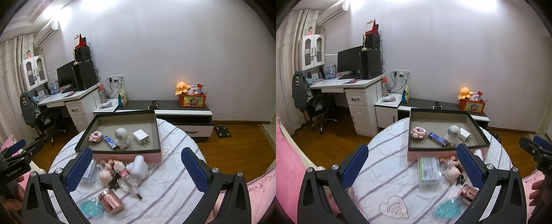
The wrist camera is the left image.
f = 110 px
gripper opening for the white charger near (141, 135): 58 mm
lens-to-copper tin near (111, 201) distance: 176 mm
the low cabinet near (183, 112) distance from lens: 1101 mm
